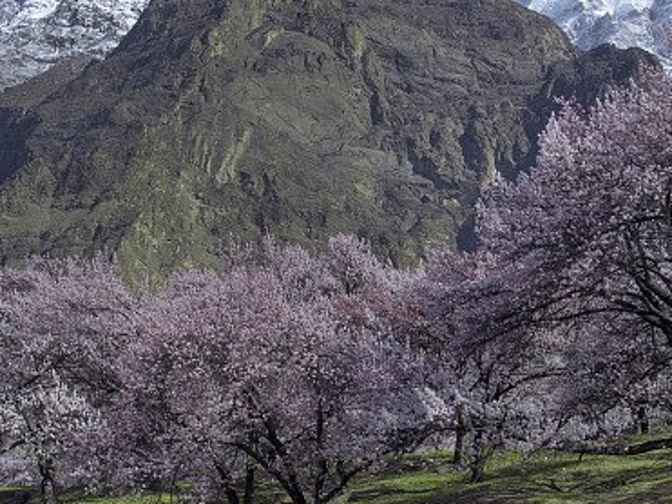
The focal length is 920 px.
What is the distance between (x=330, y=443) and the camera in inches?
920

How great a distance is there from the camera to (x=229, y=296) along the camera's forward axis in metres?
27.5

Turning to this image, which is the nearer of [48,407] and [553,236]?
[553,236]

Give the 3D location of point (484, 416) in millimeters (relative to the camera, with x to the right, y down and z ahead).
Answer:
(3297, 3718, 21652)

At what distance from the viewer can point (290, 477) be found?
23.9 metres

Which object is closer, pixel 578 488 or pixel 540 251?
pixel 540 251

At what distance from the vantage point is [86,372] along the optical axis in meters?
37.6

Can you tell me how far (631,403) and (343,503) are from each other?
26.6m

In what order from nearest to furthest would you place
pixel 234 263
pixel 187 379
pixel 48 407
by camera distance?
pixel 187 379 → pixel 48 407 → pixel 234 263

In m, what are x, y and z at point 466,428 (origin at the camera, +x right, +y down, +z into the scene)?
(3.06, 4.25, 22.90)

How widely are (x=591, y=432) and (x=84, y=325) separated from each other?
26489mm

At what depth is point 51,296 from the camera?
45.3 meters

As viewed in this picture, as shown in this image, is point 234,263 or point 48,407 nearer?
point 48,407

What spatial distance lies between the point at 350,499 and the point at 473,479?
237 inches

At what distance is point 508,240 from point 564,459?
2788cm

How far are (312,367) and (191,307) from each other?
5846 mm

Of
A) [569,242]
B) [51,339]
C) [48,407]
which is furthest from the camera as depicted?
[51,339]

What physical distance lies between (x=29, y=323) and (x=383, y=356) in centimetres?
2461

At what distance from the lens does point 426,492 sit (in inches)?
1767

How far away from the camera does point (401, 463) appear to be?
158ft

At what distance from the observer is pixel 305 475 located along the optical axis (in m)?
24.9

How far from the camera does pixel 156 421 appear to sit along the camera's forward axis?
26.1 meters

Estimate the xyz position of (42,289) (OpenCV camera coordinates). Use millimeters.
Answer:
(-15985, 2062, 48477)
